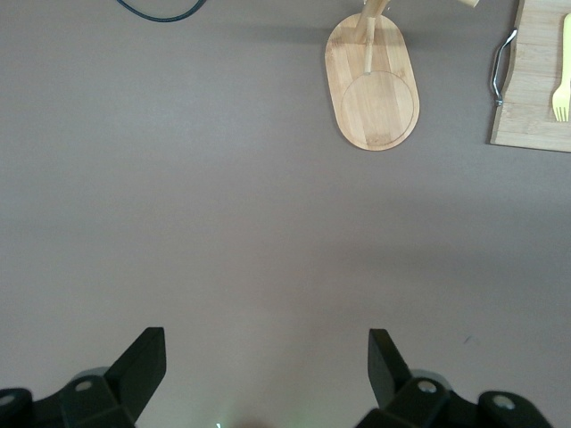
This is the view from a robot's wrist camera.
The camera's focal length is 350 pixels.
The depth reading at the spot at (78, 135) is 24.0 inches.
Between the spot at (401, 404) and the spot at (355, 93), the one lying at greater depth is the spot at (355, 93).
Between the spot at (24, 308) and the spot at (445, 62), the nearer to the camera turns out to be the spot at (445, 62).
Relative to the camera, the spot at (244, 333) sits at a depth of 26.1 inches.
